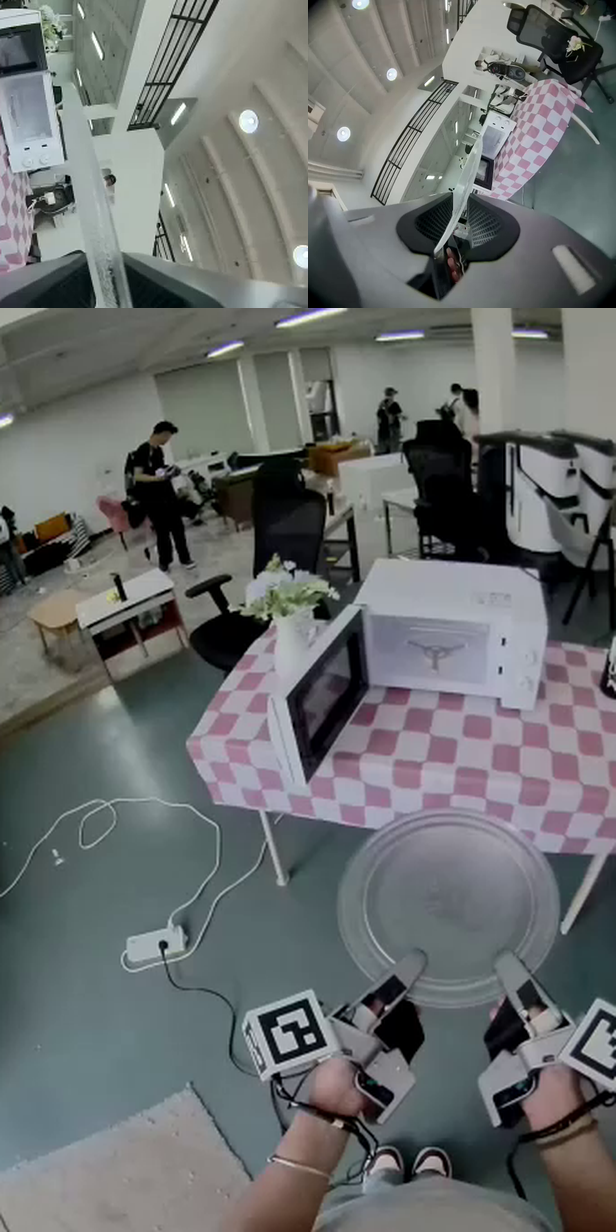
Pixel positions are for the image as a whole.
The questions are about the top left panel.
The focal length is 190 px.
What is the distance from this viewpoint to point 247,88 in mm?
4089

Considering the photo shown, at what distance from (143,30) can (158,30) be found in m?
0.217

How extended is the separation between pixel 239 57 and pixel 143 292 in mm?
4160

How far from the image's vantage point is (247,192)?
14.186 ft

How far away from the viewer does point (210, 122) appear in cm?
484.3

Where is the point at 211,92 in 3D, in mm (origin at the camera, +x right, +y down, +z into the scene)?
(1254, -1326, 4020)

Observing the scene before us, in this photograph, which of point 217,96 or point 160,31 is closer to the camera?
point 160,31

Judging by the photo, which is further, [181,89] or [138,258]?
[181,89]

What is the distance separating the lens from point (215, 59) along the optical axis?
132.80 inches

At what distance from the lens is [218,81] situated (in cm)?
387.6

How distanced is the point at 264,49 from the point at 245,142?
1948 millimetres

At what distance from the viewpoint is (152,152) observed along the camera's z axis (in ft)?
13.464

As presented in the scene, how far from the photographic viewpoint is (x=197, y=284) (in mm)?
72

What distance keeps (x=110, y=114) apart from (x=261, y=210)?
12.798 ft

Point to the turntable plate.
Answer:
[100,223]

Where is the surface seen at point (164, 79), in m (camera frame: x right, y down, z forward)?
(0.234, -1.426, 3.544)

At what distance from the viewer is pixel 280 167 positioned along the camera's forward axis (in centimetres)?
366.8

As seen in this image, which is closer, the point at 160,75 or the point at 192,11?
the point at 192,11
